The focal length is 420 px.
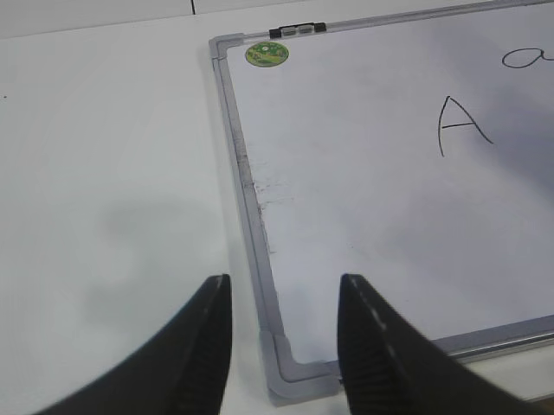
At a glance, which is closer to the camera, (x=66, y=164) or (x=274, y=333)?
(x=274, y=333)

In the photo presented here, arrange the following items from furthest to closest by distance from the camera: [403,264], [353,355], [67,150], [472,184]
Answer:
1. [67,150]
2. [472,184]
3. [403,264]
4. [353,355]

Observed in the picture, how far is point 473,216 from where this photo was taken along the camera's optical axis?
14.62 inches

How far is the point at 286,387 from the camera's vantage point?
0.284m

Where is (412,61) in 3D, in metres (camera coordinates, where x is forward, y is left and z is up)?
(0.524, -0.165, 0.161)

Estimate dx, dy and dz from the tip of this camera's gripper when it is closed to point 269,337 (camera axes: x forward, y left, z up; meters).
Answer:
(0.188, 0.008, -0.069)

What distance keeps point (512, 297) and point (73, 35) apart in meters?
0.626

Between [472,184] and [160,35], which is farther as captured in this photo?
[160,35]

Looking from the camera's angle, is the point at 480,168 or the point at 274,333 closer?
the point at 274,333

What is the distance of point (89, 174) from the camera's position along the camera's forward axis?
436 mm

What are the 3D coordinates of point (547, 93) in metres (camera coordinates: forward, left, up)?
(0.474, -0.299, 0.110)

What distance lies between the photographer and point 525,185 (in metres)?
0.392

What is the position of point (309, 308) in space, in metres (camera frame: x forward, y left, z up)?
(0.322, -0.024, -0.087)

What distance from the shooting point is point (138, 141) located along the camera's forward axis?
1.526 feet

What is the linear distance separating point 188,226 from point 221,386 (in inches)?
11.48

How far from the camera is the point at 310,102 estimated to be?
1.583 feet

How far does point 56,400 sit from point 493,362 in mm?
305

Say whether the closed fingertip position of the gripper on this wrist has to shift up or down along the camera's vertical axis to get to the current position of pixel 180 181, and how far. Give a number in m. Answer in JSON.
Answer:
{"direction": "up", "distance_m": 0.047}

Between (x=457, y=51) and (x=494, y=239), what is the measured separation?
0.929 ft

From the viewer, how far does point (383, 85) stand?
0.497 m

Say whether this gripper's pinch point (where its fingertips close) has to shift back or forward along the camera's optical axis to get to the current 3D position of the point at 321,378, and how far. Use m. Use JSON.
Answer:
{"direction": "forward", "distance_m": 0.168}

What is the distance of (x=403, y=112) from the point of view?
1.522 ft

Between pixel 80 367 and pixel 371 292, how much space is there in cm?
28.4

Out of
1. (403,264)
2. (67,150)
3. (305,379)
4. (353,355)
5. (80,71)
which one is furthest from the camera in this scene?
(80,71)

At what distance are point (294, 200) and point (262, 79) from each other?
0.193m

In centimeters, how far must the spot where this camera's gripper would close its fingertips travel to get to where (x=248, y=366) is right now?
20.7

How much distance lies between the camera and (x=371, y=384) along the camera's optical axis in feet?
0.280
